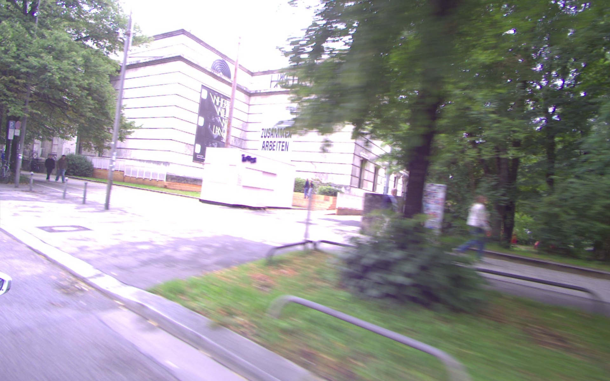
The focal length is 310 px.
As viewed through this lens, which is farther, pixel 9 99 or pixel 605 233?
pixel 9 99

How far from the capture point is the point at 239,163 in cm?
1712

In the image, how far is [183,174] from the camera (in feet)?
106

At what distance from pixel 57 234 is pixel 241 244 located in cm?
376

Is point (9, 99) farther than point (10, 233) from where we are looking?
Yes

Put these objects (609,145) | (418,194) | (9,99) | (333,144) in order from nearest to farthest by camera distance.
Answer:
(418,194) < (333,144) < (609,145) < (9,99)

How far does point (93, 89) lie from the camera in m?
16.7

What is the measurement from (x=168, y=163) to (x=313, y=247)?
2773 cm

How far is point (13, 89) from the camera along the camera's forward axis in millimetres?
15035

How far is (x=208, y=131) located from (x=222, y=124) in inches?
86.5

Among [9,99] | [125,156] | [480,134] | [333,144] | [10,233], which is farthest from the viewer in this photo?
[125,156]

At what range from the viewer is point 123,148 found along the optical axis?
35.2m

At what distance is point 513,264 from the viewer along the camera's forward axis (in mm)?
8580

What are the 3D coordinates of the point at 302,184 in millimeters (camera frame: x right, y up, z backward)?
(-362, 1288, -28892)

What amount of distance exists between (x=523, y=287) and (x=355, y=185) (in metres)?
27.8

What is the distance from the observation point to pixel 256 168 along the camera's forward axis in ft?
60.2

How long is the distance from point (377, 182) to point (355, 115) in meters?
38.6

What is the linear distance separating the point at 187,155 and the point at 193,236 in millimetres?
27377

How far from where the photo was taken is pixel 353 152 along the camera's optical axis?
32559 mm

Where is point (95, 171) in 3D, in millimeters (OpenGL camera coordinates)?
(-22485, 2775, -33496)

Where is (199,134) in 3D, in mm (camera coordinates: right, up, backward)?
(-11533, 6750, -33804)

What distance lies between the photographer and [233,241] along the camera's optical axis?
7621 millimetres

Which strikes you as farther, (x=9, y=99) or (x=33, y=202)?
(x=9, y=99)
